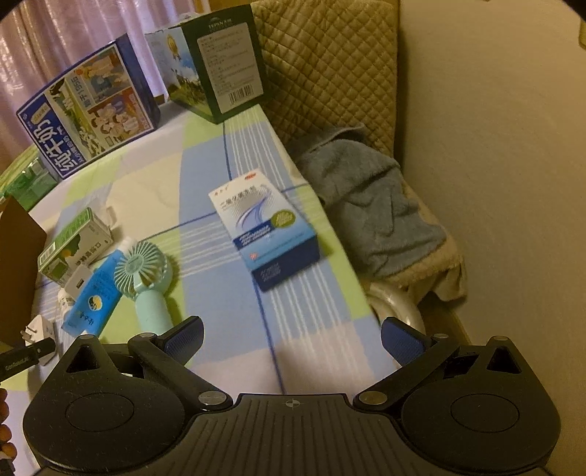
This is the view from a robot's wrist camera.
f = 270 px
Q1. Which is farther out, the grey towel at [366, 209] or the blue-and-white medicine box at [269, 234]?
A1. the grey towel

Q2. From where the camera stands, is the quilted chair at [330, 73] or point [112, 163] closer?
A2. point [112, 163]

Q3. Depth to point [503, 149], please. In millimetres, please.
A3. 451 mm

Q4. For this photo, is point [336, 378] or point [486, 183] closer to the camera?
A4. point [336, 378]

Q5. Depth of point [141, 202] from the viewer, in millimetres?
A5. 374 mm

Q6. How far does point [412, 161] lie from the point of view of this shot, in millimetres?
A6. 830 mm

